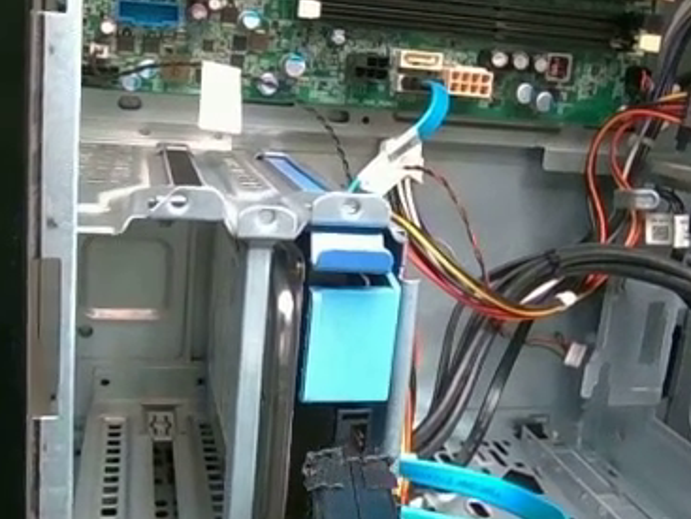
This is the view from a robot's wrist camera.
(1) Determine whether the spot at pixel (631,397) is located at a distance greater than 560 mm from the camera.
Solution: No
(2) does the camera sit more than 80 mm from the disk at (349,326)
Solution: Yes
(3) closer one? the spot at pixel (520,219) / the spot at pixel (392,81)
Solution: The spot at pixel (392,81)
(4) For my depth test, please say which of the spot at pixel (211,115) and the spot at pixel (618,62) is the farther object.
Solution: The spot at pixel (618,62)
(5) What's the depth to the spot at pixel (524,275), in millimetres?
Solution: 291 mm
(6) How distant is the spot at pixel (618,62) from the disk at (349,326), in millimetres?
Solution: 218 mm
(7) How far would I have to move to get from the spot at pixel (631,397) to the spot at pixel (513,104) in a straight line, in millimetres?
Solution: 131 mm
